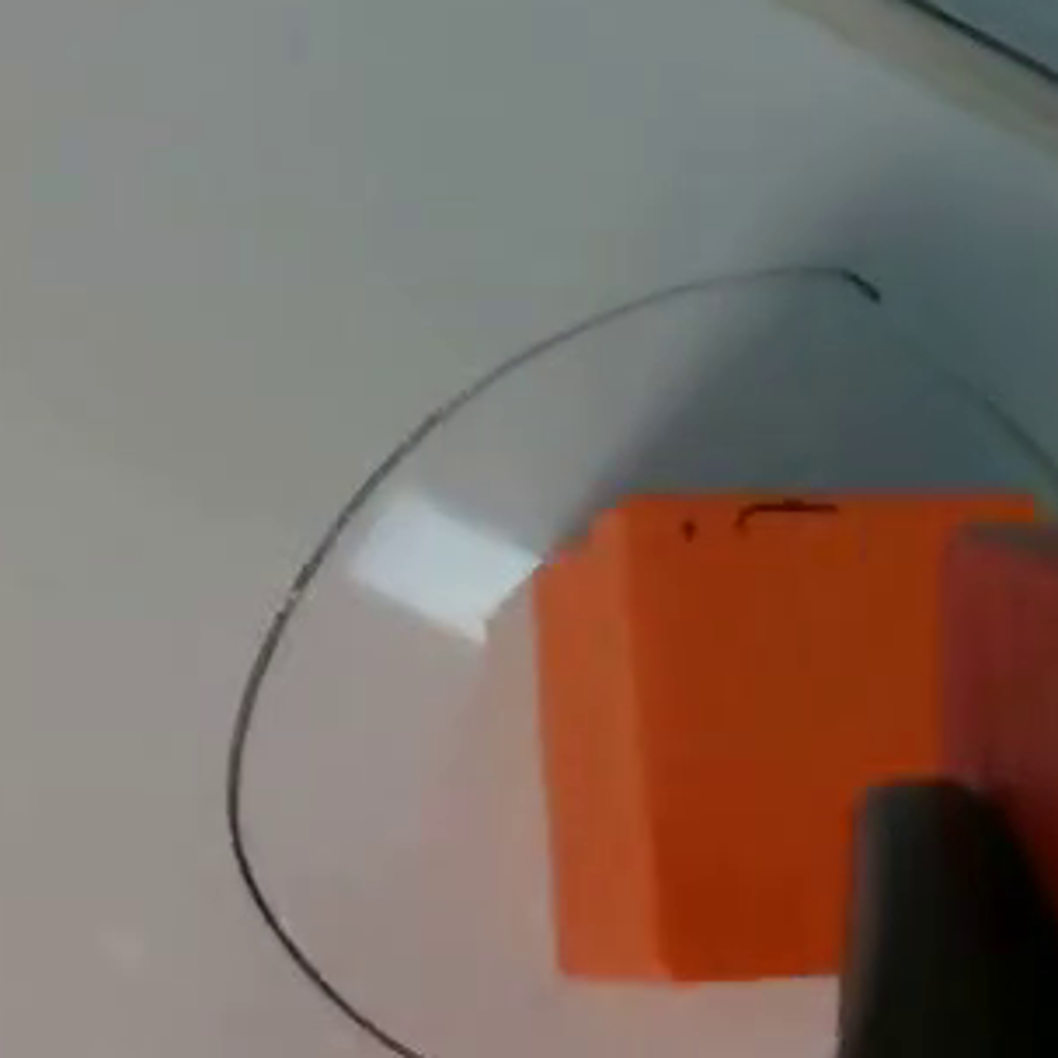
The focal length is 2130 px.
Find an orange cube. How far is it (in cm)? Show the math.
Location: (732, 642)
Opposite edges: (784, 499), (784, 976)
Apparent size = 976 - 499 = 477 px
Actual size ≈ 4.9 cm
Depth = focal length × actual size / apparent size = 2130 × 4.9 / 477 = 21.9 cm
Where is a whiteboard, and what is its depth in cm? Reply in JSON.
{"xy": [74, 109], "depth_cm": 28.5}
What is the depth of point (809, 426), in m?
0.29
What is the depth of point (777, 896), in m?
0.22
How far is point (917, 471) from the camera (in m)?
0.29
